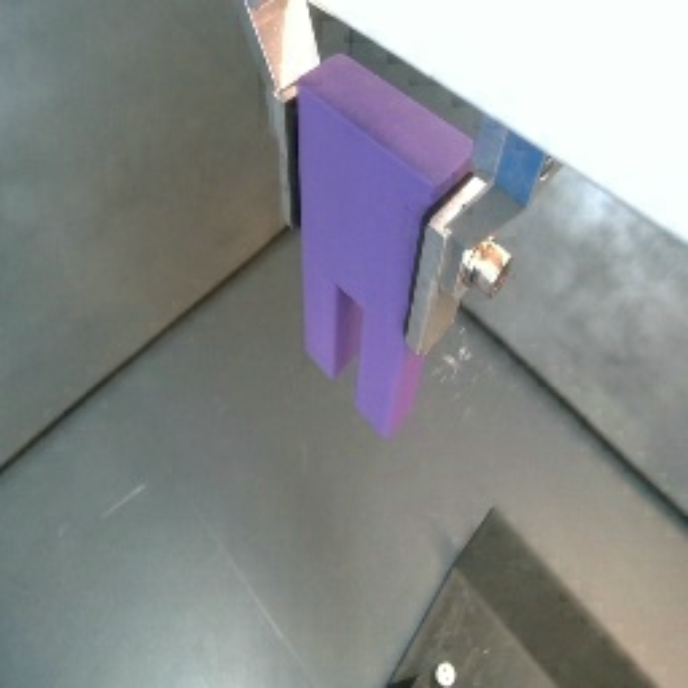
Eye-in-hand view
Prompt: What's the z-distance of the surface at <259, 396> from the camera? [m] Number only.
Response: 0.328

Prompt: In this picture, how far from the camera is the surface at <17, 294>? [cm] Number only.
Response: 27.5

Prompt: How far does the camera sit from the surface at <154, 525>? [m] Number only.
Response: 0.279

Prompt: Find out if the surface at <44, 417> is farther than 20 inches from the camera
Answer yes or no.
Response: No

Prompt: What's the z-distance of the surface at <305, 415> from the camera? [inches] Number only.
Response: 12.8

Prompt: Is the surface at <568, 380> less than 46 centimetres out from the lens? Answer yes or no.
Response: Yes

